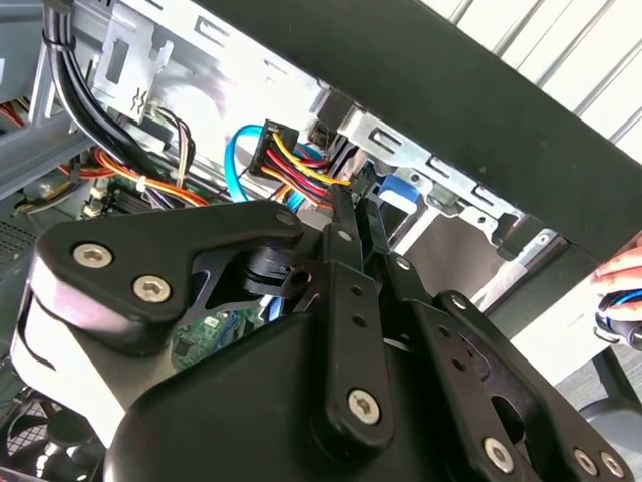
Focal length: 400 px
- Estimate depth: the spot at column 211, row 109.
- I'd say 30.9 centimetres.
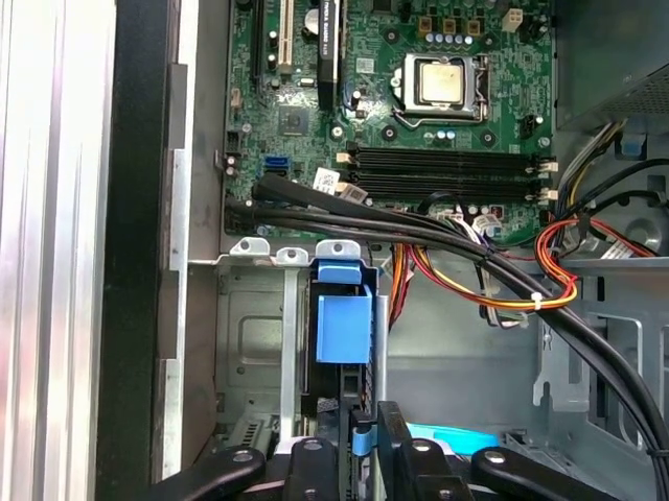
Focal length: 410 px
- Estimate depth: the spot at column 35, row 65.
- I'd say 31.5 centimetres.
